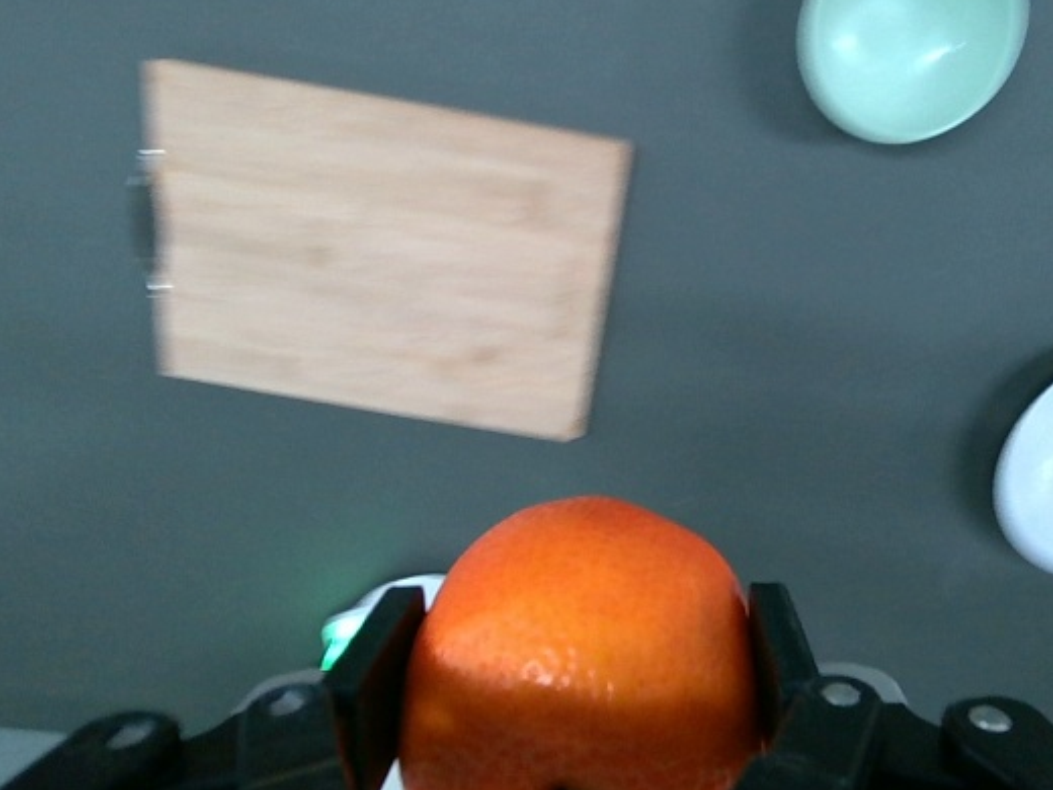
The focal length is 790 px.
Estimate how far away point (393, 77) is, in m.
0.544
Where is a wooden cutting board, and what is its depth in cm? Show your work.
Pixel: (395, 256)
Opposite edges: (156, 215), (605, 291)
Span in the image = √((605 - 156)² + (291 - 215)²) = 455 px
True span ≈ 33.5 cm
Depth = focal length · true span / span in the image = 790 · 33.5 / 455 = 58.2 cm
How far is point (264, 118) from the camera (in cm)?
54.4
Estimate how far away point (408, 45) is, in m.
0.537
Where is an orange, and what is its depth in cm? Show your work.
Pixel: (580, 671)
Opposite edges: (410, 664), (750, 664)
Span in the image = 750 - 410 = 340 px
True span ≈ 5.9 cm
Depth = focal length · true span / span in the image = 790 · 5.9 / 340 = 13.7 cm
